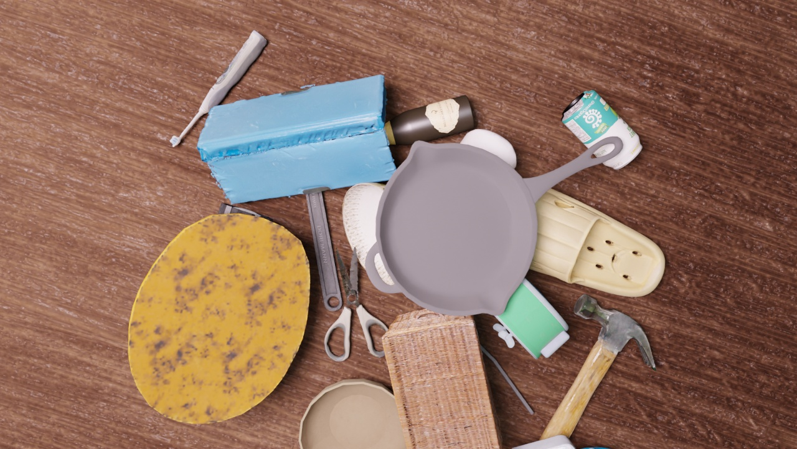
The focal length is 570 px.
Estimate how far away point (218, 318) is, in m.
0.65
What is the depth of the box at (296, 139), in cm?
72.6
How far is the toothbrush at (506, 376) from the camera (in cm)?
79.4
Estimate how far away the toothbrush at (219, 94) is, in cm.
74.6
